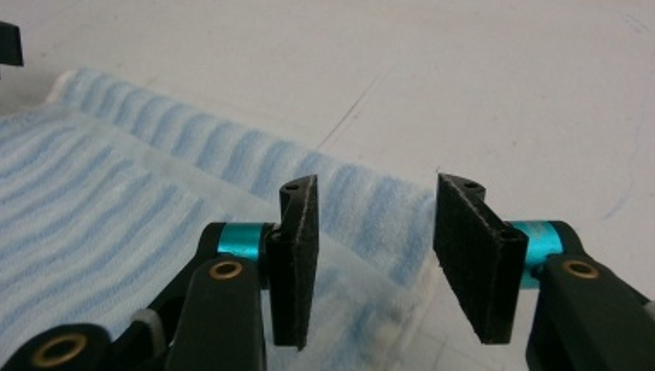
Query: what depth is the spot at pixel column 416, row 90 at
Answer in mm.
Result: 210 mm.
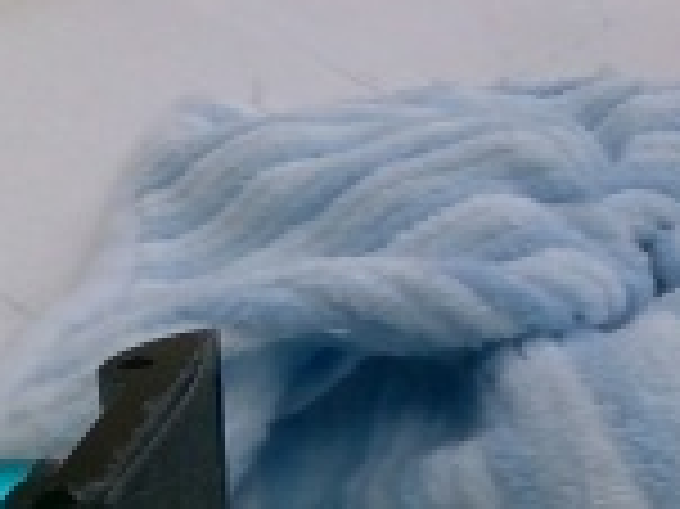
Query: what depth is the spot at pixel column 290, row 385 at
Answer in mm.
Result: 171 mm.
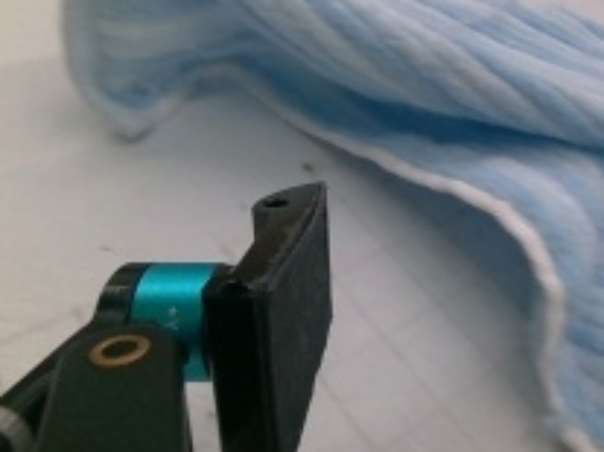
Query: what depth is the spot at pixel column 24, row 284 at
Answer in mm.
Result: 172 mm.
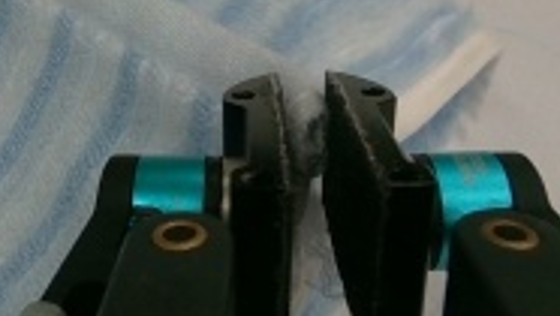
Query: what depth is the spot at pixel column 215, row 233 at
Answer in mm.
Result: 69 mm.
